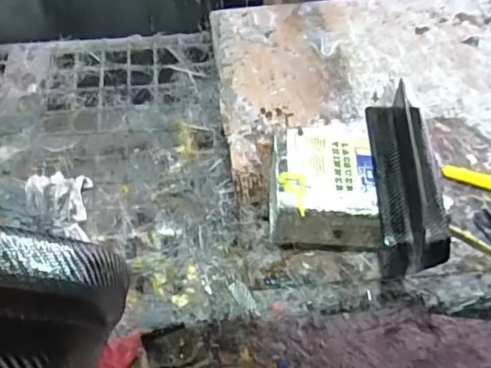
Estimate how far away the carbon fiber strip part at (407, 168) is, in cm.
75.3
